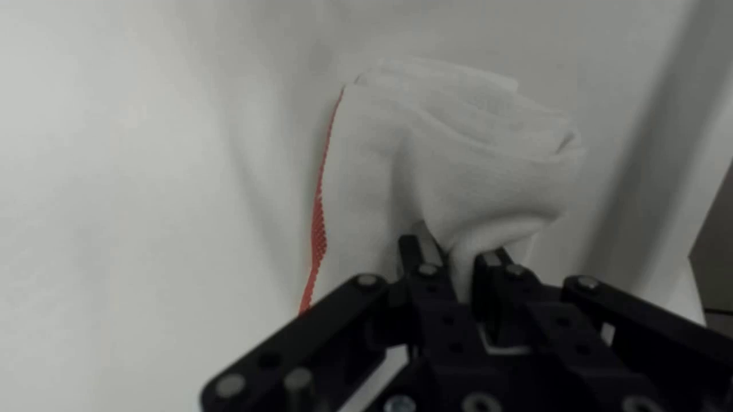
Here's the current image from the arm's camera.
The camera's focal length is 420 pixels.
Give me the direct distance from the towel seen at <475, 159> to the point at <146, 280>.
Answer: 6.9 inches.
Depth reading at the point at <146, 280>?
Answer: 8.5 inches.
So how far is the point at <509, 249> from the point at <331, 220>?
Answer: 2.7 inches.
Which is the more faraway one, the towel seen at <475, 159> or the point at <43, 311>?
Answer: The point at <43, 311>.
